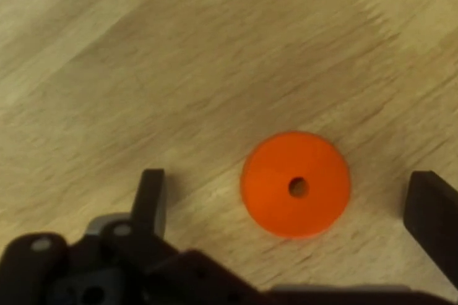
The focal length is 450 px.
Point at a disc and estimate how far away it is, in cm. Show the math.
Pixel: (273, 187)
Edges: (257, 146), (334, 223)
Apparent span = √((334 - 257)² + (223 - 146)²) = 109 px
True span ≈ 3.7 cm
Depth = focal length · true span / apparent span = 450 · 3.7 / 109 = 15.3 cm
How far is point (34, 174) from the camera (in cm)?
16.5
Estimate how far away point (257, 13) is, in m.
0.162
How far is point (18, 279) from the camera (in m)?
0.095
